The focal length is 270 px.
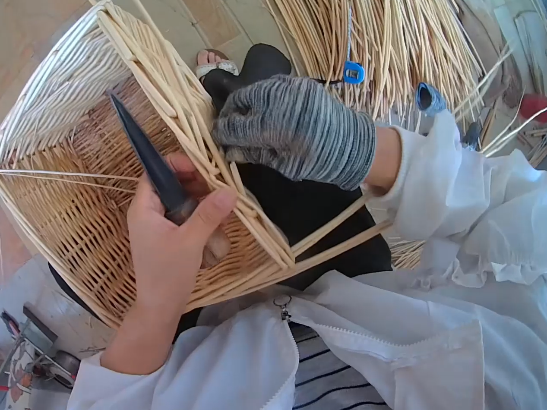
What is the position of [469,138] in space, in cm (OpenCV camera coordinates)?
(53.5, -16.2, 55.2)

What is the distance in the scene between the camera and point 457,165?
167 mm

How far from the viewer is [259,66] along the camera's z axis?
37.7 centimetres

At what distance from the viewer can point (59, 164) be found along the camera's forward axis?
0.962 feet

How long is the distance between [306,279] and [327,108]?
0.690 feet

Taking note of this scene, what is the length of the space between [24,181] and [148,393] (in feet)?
0.960

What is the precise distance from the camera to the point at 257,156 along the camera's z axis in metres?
0.190

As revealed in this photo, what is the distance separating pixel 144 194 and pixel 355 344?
0.204 metres

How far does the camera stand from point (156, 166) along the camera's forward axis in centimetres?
18.6

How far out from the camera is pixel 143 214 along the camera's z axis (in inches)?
6.77

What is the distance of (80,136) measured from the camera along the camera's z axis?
326 millimetres

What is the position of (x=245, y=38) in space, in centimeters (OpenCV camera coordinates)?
(-6.3, -43.5, 59.3)

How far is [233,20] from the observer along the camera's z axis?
22.50 inches

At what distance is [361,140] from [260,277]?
0.146 metres

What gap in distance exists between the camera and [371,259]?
324 mm

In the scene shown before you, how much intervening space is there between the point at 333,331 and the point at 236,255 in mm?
134

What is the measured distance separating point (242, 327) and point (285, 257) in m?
0.102

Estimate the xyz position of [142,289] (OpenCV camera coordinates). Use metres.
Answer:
(-0.096, 0.065, 0.175)
